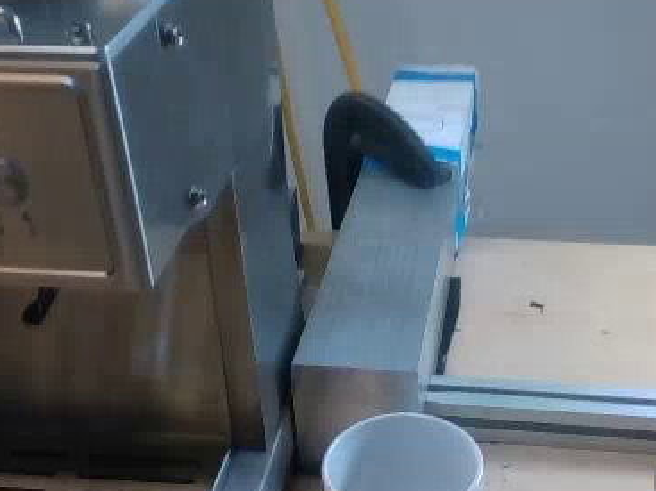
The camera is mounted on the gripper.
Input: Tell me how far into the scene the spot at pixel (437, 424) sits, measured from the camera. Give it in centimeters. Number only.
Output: 56.6
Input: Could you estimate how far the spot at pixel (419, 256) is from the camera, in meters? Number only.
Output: 0.737
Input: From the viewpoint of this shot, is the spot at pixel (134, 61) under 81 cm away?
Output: Yes
